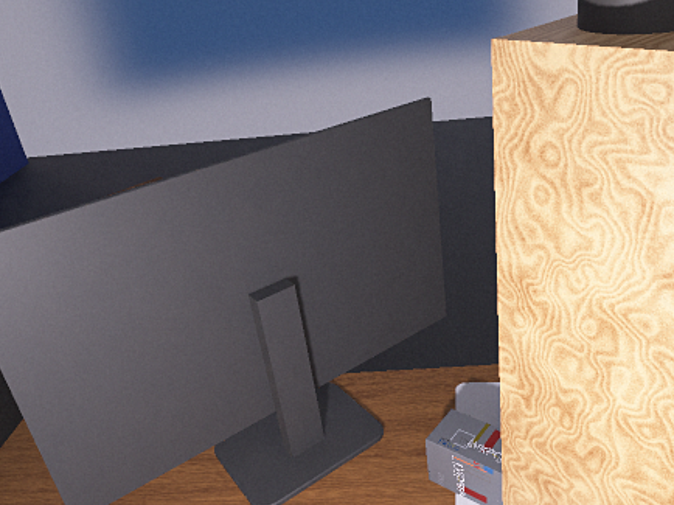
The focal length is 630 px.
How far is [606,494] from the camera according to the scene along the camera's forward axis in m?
0.574

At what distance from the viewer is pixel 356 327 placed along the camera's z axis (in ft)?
3.113

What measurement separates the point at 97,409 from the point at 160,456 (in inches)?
4.65

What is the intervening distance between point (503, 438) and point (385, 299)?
1.118 feet

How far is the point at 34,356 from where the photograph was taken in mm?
699

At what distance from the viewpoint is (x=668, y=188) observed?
40.8 centimetres

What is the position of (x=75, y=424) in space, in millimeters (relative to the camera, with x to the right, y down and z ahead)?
(-299, 197, 750)

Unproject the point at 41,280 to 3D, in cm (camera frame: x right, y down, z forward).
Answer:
(-30.5, 2.8, 67.6)

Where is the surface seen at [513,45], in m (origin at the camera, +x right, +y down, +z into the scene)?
(0.134, -0.157, 0.463)

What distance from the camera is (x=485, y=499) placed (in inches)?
31.52

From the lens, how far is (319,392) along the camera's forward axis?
104.5cm

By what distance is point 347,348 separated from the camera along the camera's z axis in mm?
953

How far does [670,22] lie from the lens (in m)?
0.420

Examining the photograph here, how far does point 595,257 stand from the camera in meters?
0.479
